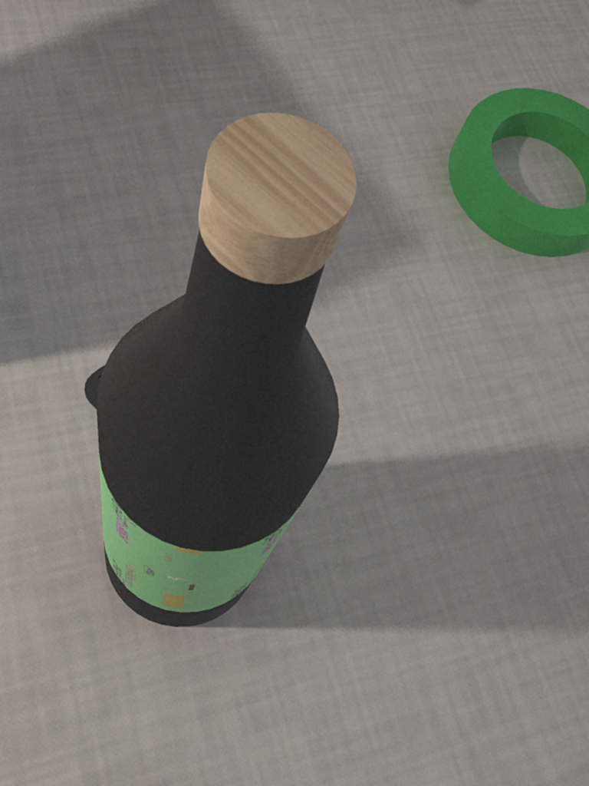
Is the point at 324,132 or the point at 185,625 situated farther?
the point at 185,625

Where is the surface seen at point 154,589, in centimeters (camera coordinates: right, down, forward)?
(-5.7, 8.0, 36.0)

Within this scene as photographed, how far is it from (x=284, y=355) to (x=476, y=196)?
0.365 meters

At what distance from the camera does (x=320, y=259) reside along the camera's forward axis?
182mm

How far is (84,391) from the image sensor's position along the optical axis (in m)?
0.465

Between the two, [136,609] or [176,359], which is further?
[136,609]

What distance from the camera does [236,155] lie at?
0.568 ft

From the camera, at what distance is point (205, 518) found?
26.0cm

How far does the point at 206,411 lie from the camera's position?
0.761ft

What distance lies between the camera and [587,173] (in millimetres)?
588

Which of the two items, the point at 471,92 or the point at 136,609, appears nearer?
the point at 136,609

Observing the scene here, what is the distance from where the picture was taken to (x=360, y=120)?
0.579 m

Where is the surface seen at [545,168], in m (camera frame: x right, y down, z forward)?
(0.168, -0.150, 0.591)

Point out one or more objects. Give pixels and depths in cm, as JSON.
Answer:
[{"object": "bottle", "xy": [225, 381], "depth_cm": 22.4}]

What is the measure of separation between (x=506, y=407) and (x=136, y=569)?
0.832 feet

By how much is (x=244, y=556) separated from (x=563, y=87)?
18.30 inches

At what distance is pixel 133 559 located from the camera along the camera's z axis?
1.110ft

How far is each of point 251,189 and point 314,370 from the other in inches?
3.34
